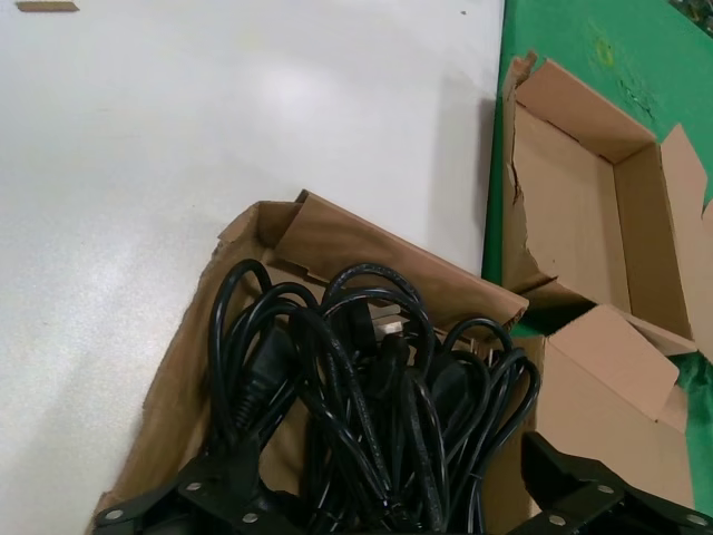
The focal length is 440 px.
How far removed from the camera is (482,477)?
25.9cm

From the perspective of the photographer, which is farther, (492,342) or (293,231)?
(492,342)

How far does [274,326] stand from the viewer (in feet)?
0.840

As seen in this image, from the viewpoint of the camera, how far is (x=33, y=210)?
0.240 m

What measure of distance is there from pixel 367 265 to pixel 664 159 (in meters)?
0.407

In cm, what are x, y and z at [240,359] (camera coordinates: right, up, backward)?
(-6.5, -4.9, -23.8)

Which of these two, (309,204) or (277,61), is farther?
(277,61)

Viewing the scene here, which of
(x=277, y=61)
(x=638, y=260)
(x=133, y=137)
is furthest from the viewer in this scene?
(x=638, y=260)

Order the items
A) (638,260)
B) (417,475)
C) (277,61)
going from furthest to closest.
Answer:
1. (638,260)
2. (277,61)
3. (417,475)

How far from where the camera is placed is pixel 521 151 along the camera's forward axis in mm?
439

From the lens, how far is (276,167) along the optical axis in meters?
0.317

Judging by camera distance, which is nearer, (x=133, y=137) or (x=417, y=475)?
(x=417, y=475)

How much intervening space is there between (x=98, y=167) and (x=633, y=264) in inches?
19.20

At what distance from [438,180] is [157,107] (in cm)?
22.7

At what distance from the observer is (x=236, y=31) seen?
0.344 m

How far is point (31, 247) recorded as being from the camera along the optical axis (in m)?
0.233

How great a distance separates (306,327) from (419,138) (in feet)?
0.755

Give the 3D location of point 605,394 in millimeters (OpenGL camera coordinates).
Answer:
(198, -100, -348)

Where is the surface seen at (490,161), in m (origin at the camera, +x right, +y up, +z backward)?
(0.128, 0.106, -0.422)

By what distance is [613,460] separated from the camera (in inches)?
13.15

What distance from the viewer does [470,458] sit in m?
0.255

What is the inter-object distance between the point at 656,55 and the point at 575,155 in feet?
1.275

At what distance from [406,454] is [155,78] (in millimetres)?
290
